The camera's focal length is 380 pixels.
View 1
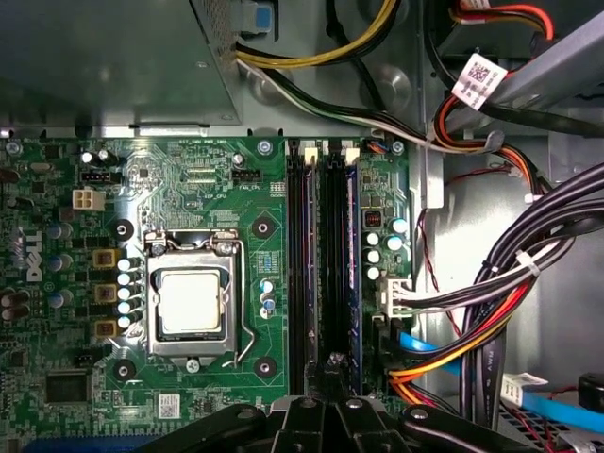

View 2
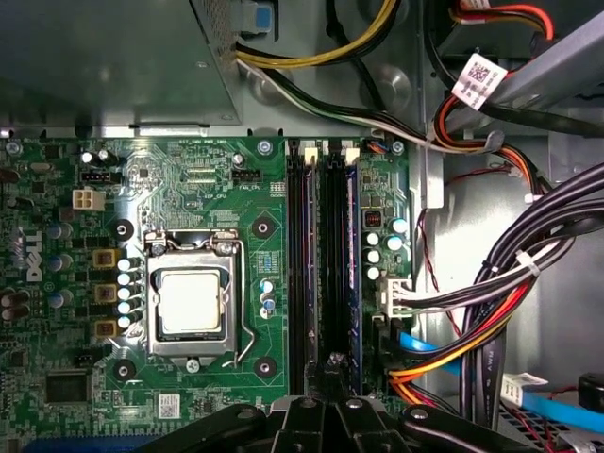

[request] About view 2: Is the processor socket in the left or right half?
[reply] left
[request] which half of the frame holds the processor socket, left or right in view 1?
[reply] left
